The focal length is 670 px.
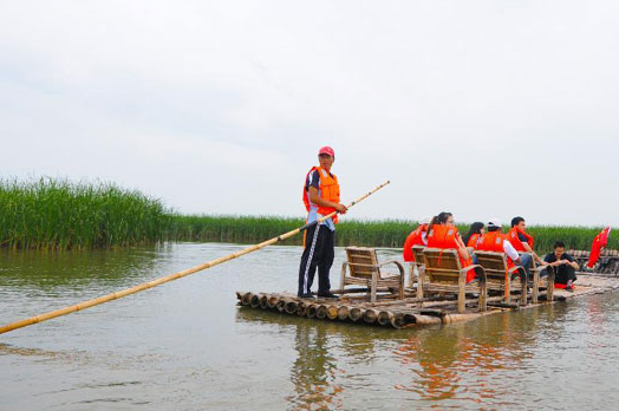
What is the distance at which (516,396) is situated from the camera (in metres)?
5.44

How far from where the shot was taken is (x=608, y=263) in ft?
59.1

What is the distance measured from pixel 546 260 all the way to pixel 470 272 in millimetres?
4429

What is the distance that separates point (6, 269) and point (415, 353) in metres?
10.6

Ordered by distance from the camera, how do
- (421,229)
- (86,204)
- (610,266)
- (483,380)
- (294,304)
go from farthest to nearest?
(86,204)
(610,266)
(421,229)
(294,304)
(483,380)

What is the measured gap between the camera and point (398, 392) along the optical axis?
5.40 metres

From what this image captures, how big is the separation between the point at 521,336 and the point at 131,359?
484cm

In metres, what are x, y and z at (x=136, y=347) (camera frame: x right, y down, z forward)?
(-1.81, 1.49, 6.95)

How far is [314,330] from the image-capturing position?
8490 mm

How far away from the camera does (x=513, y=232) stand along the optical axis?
1359 centimetres

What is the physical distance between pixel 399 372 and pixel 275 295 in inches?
159

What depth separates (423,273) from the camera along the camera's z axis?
10361 mm

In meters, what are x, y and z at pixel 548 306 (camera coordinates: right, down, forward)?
(4.28, 1.81, 12.07)

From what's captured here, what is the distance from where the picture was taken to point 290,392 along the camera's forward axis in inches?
209

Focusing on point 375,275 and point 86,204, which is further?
point 86,204

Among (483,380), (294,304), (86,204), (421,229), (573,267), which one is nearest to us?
(483,380)

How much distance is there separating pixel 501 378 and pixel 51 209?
1768cm

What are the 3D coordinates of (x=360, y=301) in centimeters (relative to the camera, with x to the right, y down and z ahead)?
(82, 154, 1071)

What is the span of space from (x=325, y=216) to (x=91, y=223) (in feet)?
46.3

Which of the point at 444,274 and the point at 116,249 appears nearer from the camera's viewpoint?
the point at 444,274

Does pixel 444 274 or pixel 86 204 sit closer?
pixel 444 274

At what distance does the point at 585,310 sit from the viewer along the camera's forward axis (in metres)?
11.6

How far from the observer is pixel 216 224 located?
37.9 metres
